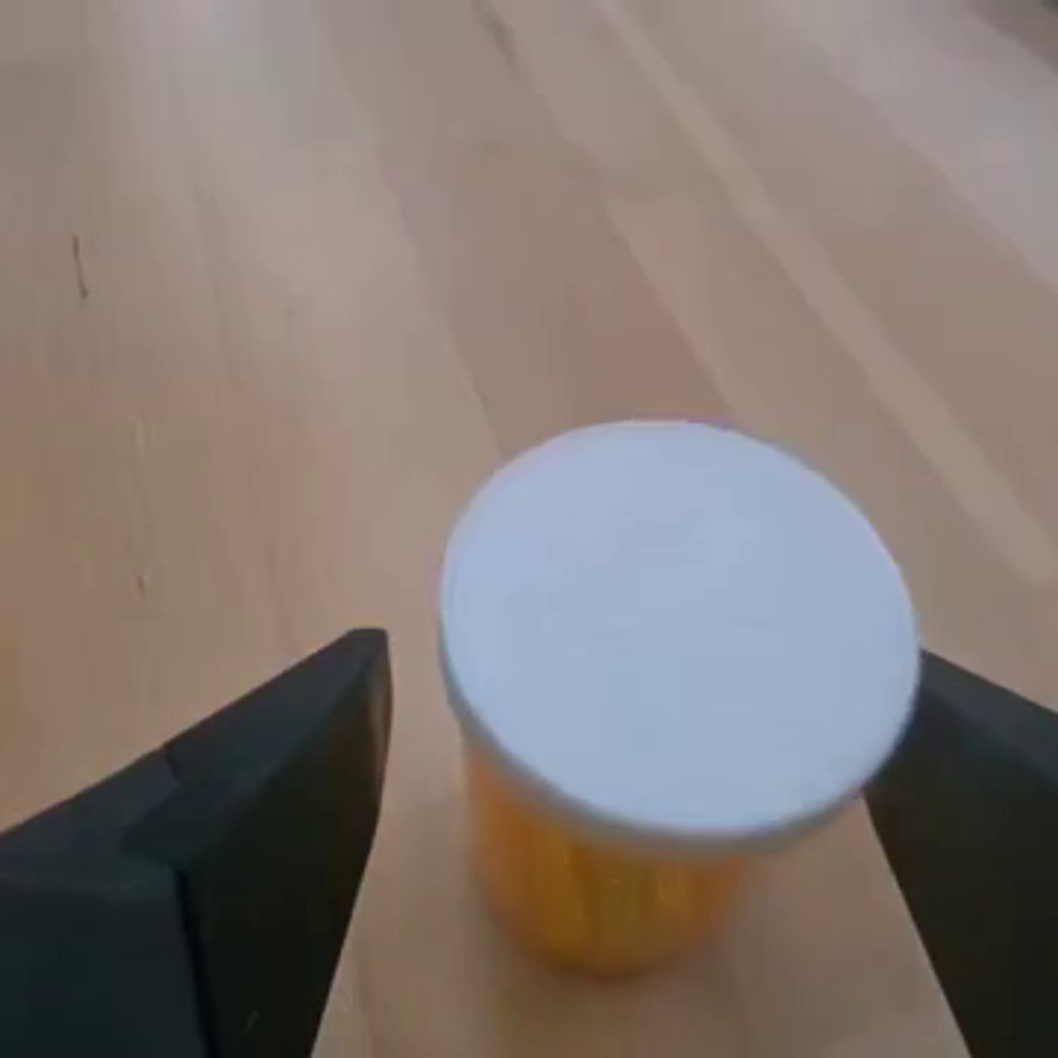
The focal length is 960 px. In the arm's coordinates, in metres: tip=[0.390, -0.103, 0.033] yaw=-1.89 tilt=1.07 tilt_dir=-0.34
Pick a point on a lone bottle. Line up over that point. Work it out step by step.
Lone bottle: at (674, 653)
Going straight down, the gripper lands at: (629, 686)
Offset right in the picture ~ 0.000 m
Offset up in the picture ~ -0.013 m, after correcting for the viewing angle (in raw pixels, the point is above the landing spot)
Picture right, in the arm's axes = (cos(yaw), sin(yaw)) = (cos(-1.89), sin(-1.89)) = (-0.314, -0.949)
Picture up, in the arm's axes = (-sin(yaw), cos(yaw)) = (0.949, -0.314)
Move = offset right * picture right + offset up * picture up = 0.000 * (-0.314, -0.949) + (-0.013) * (0.949, -0.314) = (-0.012, 0.004) m
Target = tip + move = (0.390, -0.103) + (-0.012, 0.004) = (0.378, -0.099) m
Length of the move = sqrt((-0.012)**2 + 0.004**2) = 0.013 m
Lined up to begin with (within 0.02 m)? 0.013 < 0.02, so yes
